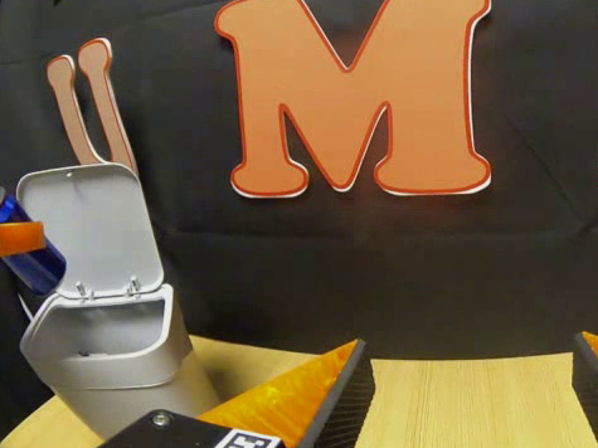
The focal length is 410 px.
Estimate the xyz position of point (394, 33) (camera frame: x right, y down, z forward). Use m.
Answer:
(0.105, -0.270, 0.441)

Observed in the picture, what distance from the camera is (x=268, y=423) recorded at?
4.07 inches

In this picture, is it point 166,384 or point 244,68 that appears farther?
point 244,68

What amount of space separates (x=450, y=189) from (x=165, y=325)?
1.344 ft

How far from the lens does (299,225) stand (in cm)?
60.4

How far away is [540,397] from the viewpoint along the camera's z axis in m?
0.500

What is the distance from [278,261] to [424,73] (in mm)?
390

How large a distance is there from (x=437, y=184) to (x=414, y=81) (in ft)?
0.519

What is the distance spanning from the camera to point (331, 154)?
536mm

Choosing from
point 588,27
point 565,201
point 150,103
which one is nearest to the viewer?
point 588,27

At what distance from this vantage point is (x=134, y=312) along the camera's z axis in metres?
0.524

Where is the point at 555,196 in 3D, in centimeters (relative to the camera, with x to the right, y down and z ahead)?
(34.0, -3.5, 45.5)

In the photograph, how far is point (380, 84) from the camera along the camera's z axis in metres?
0.475

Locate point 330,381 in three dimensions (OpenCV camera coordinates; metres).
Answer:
(0.006, 0.061, 0.129)

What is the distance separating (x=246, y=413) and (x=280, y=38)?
0.515 metres

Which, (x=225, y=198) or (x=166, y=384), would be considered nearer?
(x=166, y=384)

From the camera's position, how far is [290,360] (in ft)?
2.451

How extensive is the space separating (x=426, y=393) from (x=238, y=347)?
39.3 centimetres

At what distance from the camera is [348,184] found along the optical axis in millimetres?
546

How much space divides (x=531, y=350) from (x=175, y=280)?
659mm

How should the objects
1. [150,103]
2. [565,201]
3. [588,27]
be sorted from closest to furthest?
[588,27] < [565,201] < [150,103]

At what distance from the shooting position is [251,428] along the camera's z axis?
0.101m
